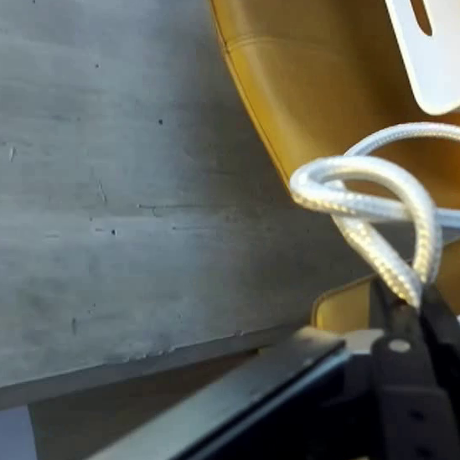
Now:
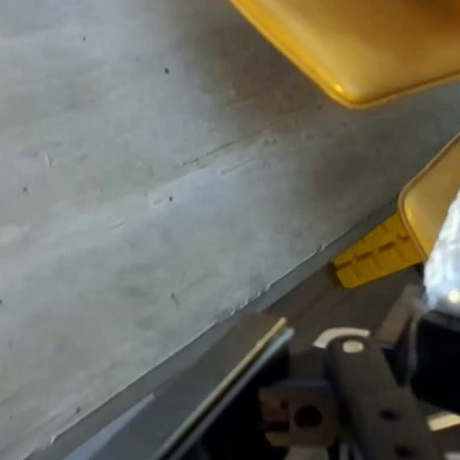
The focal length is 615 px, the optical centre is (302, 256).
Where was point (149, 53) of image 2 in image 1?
[151, 101]
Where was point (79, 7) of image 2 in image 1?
[103, 39]
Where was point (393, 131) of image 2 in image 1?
[352, 255]
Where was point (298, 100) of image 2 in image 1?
[273, 193]
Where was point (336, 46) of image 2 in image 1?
[307, 148]
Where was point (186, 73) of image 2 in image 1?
[178, 130]
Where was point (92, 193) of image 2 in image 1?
[40, 198]
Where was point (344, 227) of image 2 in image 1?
[272, 323]
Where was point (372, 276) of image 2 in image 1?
hidden
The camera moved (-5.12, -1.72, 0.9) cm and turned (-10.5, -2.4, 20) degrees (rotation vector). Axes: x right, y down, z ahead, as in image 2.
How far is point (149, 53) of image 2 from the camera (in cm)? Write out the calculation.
In image 1: (151, 101)
Lens distortion: small
Corrected for the turn = (151, 101) rotated by (10.5, 2.4, -20) degrees = (104, 40)
Shift in x = 104 − 149 = -45 px
Pixels from centre = 104 − 302 = -198 px
Depth = (focal length × move right − pixels from centre × move ahead) / shift = (615 × (-5.12) − (-198) × 0.9) / (-45) = (-3148.8 − (-178.2)) / (-45) = -2970.6 / (-45) = 66.0 cm
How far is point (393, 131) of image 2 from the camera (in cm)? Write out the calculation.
In image 1: (352, 255)
Lens distortion: small
Corrected for the turn = (352, 255) rotated by (10.5, 2.4, -20) degrees = (356, 121)
Shift in x = 356 − 393 = -37 px
Pixels from centre = 356 − 302 = 54 px
Depth = (focal length × move right − pixels from centre × move ahead) / shift = (615 × (-5.12) − 54 × 0.9) / (-37) = (-3148.8 − 48.6) / (-37) = -3197.4 / (-37) = 86.4 cm
